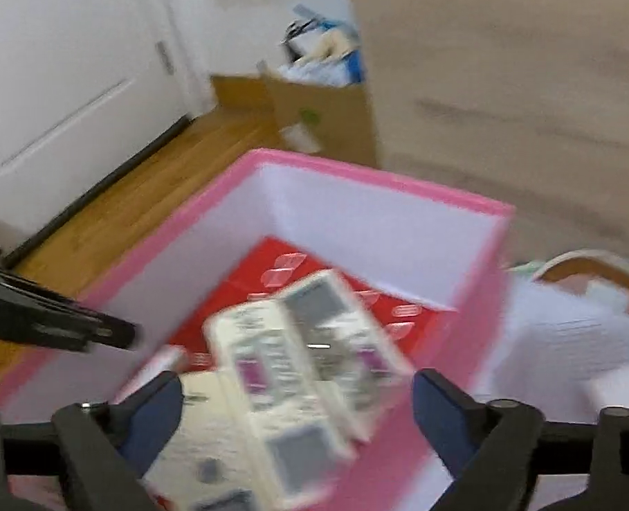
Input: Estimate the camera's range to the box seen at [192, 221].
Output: 37.3 centimetres, roughly.
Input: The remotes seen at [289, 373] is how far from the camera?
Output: 32.8 centimetres, roughly.
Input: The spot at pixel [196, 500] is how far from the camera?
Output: Roughly 27.1 centimetres from the viewpoint.
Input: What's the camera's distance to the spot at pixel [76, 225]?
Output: 131.6 centimetres, roughly.
